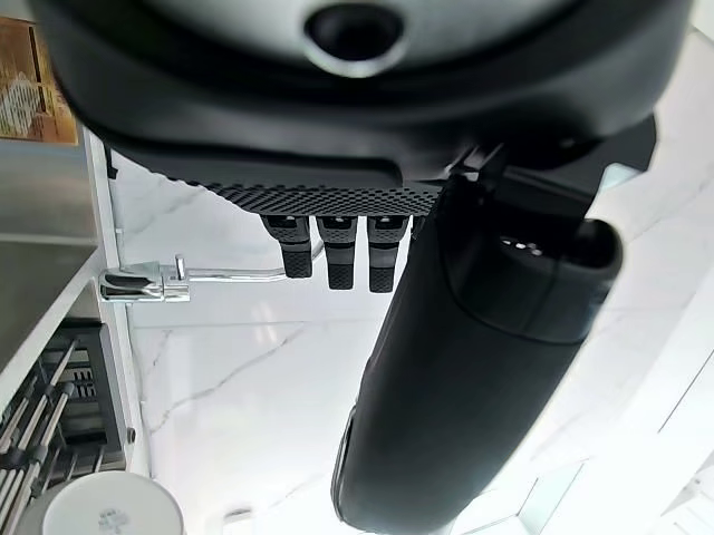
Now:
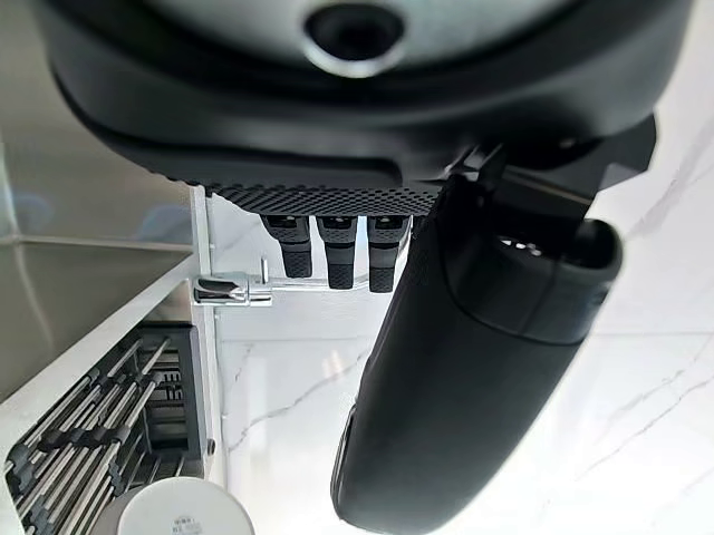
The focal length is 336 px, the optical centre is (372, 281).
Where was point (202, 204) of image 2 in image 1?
[105, 186]
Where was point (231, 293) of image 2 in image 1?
[144, 289]
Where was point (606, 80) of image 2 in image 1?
on the gripper
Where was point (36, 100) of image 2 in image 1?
out of view
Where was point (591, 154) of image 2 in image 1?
on the gripper
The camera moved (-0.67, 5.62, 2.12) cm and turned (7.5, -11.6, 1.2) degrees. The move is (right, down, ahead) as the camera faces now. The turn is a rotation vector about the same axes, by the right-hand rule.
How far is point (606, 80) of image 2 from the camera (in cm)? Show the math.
Match in image 1: it moves with the camera, so can't triangulate
Estimated depth ≈ 4.8 cm
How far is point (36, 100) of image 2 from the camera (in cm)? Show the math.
Match in image 1: out of view, so can't triangulate
Estimated depth ≈ 38.0 cm
